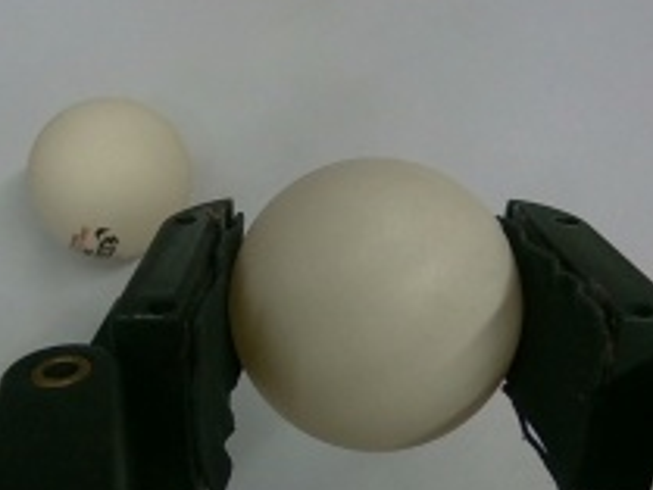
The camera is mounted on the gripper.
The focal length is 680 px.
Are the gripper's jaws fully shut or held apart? Held apart
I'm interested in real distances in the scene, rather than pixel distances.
How far do you reckon the point at 285,10 is from the point at 448,397? No need to be exact. Tell me briefly. My estimate is 17 centimeters.
Could you work out the distance between the cream ball at 373,307 and the point at 354,48? No need to be exact. Tell me briefly. Somewhere around 16 centimeters.
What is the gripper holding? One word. Ball
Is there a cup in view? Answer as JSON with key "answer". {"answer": "no"}
Is the distance from the camera to the point at 610,388 smaller than the distance from the camera to the point at 504,472? yes
